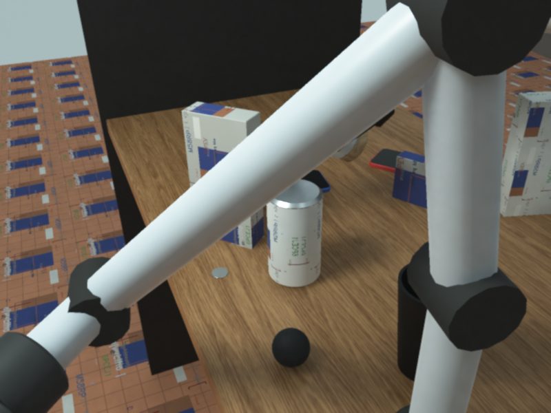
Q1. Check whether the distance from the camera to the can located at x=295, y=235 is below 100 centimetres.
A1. Yes

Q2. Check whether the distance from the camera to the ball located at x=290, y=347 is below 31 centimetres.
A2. No

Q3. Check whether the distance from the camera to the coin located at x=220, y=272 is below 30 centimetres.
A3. No

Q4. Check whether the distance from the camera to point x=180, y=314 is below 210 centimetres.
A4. Yes

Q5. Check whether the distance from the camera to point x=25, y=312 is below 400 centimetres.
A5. Yes

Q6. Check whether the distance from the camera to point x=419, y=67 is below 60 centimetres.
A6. Yes

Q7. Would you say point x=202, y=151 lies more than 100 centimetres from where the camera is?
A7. No

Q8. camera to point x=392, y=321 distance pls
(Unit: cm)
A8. Approximately 60.5 centimetres

